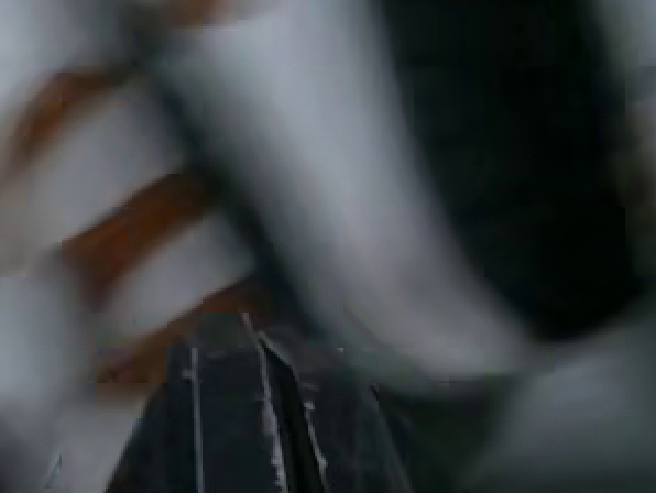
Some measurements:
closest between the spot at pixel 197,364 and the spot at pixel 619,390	spot at pixel 197,364
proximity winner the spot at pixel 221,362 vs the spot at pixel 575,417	spot at pixel 221,362
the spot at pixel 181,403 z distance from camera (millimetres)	73
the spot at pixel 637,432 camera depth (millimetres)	129
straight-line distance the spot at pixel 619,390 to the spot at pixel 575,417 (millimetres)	7
